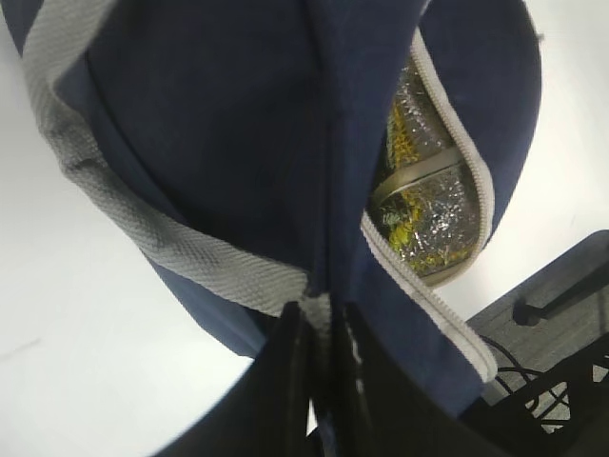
The camera sees the spot at [569, 297] at a depth of 140.2 centimetres.
Of the spot at [61, 198] and the spot at [408, 409], the one with the larger depth is the spot at [61, 198].
The nearer to the camera, of the spot at [9, 224] and the spot at [516, 217], is the spot at [9, 224].
